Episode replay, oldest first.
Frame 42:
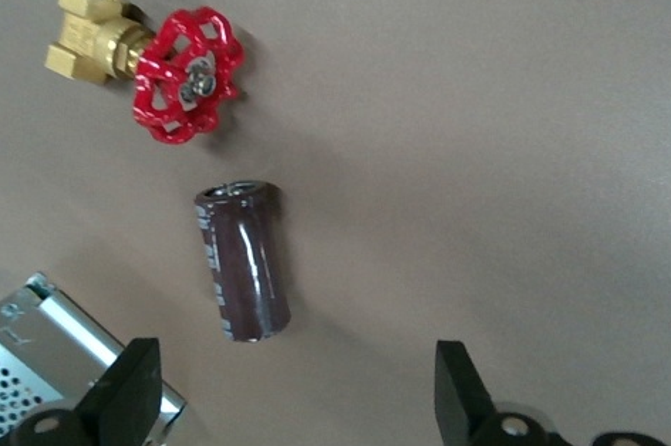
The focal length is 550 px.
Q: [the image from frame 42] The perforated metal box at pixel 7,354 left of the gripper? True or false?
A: true
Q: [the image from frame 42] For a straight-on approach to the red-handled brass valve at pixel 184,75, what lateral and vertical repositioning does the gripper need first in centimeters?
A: 4.0 to the left, 9.2 up
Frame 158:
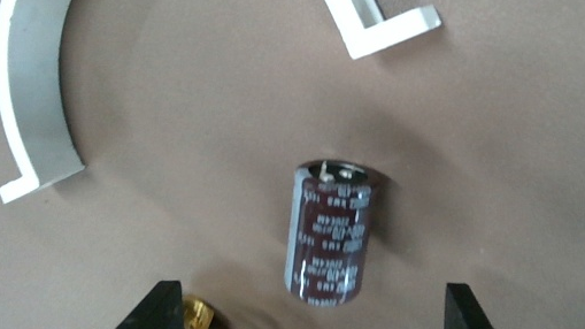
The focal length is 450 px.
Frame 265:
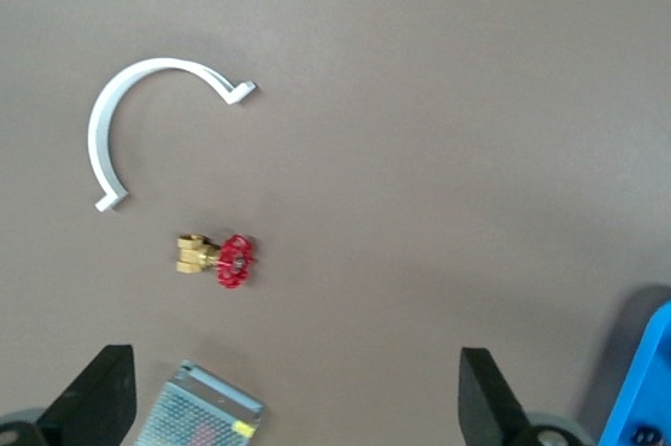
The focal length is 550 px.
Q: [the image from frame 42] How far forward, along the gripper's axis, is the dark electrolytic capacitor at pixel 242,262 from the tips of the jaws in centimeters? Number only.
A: 5.8
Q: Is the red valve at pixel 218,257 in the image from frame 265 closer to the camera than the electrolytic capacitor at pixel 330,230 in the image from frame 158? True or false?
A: false
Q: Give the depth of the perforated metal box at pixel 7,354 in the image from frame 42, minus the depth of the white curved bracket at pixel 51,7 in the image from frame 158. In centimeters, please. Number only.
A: 4.7
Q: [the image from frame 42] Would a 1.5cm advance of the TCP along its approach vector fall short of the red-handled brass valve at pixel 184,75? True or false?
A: true
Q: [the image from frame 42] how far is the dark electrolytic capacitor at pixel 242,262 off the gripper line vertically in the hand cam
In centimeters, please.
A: 2.0 up
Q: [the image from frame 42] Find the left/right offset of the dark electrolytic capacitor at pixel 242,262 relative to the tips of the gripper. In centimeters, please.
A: 2.5 to the left
